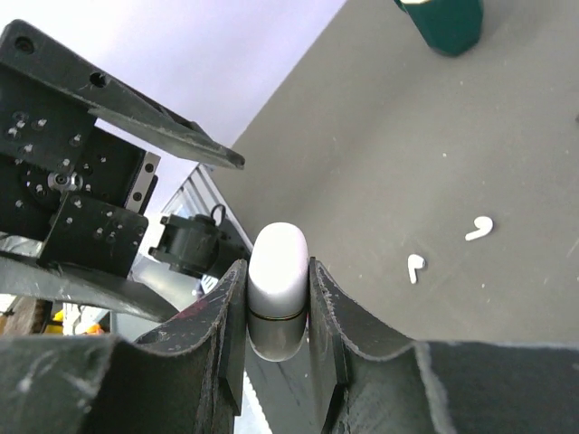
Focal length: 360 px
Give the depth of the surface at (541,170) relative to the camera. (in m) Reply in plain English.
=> The distance between the lens and the surface at (541,170) is 0.367 meters.
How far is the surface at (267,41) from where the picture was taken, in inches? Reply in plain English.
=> Along the camera's viewing axis, the surface at (267,41) is 27.9 inches out.
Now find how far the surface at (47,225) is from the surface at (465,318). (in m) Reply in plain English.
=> The distance of the surface at (465,318) from the surface at (47,225) is about 0.371 meters.
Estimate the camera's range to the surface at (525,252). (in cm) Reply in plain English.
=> The estimated depth of the surface at (525,252) from the camera is 35.0 centimeters.
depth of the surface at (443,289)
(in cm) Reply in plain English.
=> From where the picture was taken, the surface at (443,289) is about 38.5 centimeters away.
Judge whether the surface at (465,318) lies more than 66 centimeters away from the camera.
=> no
